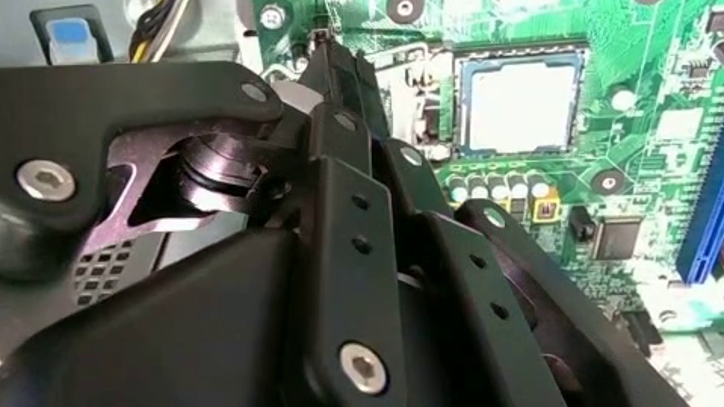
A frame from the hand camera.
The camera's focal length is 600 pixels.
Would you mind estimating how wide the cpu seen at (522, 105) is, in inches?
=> 1.6
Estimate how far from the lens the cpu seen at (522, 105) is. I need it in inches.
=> 8.1
